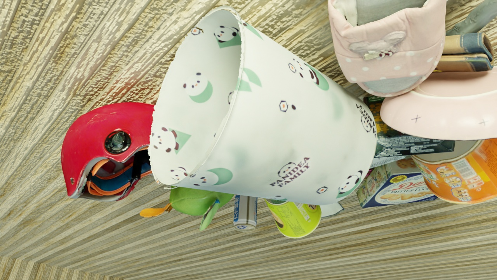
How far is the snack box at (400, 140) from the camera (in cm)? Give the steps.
Edge pixels: (363, 98), (453, 150)
Actual span ≈ 15.9 cm
Span in pixels = sqrt((453 - 363)^2 + (150 - 98)^2) = 104 px
Focal length ≈ 360 px
Depth = focal length * actual span / span in pixels = 360 * 15.9 / 104 = 55.0 cm
